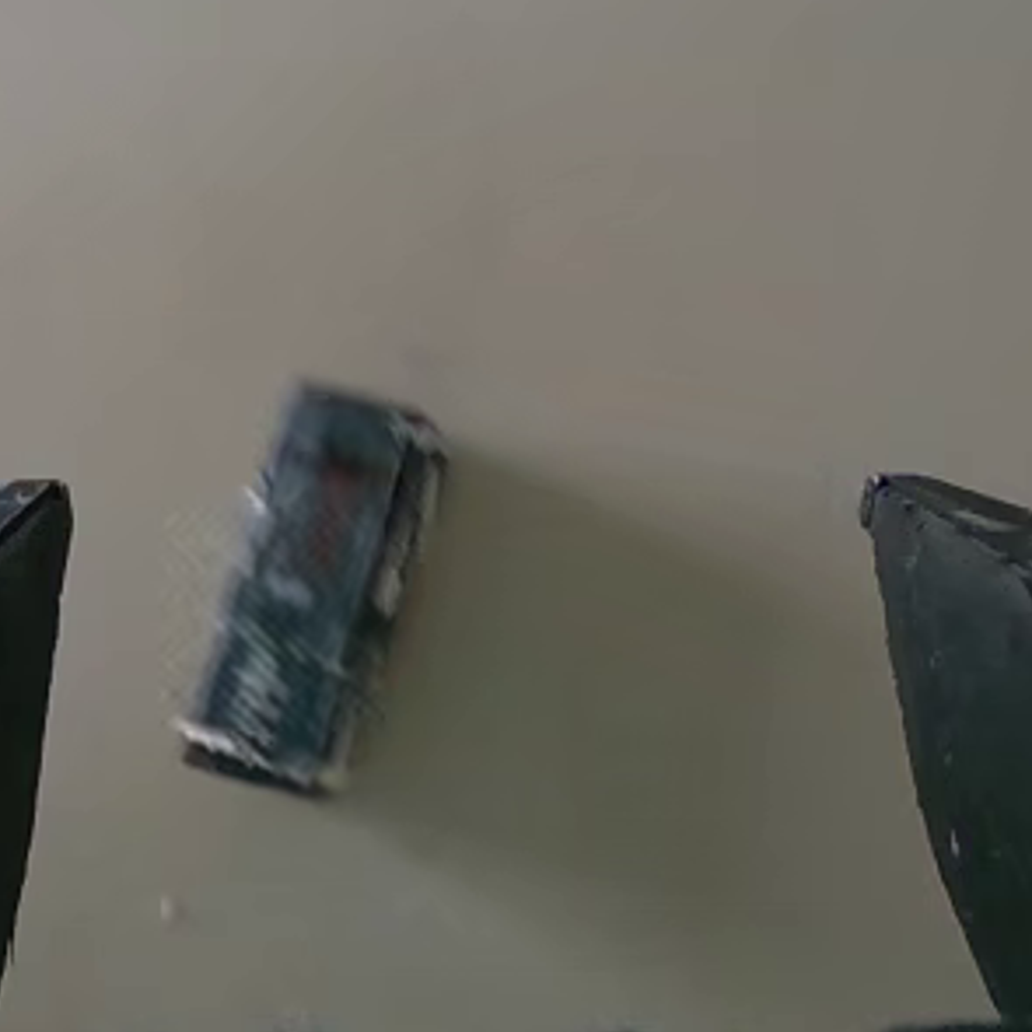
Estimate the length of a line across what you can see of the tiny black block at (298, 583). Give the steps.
Physical size ≈ 1.9 cm
Endpoints: (234, 561), (396, 617)
Size in the image = √((396 − 234)² + (617 − 561)²) = 171 px
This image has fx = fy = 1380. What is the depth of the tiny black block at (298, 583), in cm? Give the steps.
Depth = focal length × physical size / size in the image = 1380 × 1.9 / 171 = 15.3 cm
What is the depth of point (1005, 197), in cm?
14.9
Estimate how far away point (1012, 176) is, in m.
0.149
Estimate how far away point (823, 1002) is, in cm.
13.7
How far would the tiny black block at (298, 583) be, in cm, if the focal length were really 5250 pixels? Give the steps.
Depth = focal length × physical size / size in the image = 5250 × 1.9 / 171 = 58.3 cm
